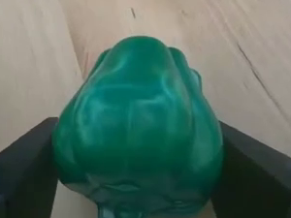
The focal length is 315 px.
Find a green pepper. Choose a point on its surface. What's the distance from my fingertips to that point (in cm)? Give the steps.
Where the fingertips would meet: pixel (131, 126), depth ~ 10.9 cm
Green pepper: pixel (138, 125), depth ~ 7.1 cm
Ahead = object depth - fingertip depth = 7.1 - 10.9 = -3.8 cm
Right of the fingertips ~ -0.2 cm
Down from the fingertips ~ -0.7 cm
Total distance = sqrt(ahead**2 + right**2 + down**2) = sqrt((-3.8)**2 + (-0.2)**2 + (-0.7)**2) = 3.9 cm
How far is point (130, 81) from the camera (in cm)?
7.7
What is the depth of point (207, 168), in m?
0.075
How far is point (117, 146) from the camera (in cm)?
7.0
